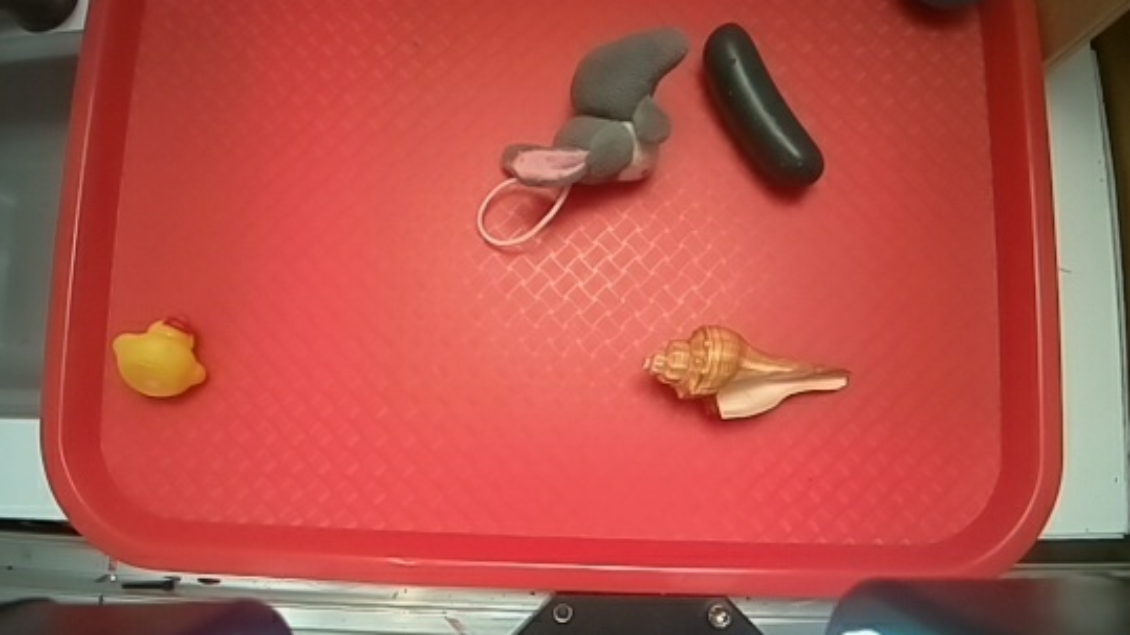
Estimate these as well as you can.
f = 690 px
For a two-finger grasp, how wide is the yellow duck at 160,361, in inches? 1.3 in
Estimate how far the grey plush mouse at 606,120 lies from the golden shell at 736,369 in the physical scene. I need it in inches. 4.5 in
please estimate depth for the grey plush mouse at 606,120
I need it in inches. 10.9 in
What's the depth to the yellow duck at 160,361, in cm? 28.5 cm
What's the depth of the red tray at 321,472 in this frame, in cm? 29.6 cm
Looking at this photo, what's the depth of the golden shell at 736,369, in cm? 28.0 cm
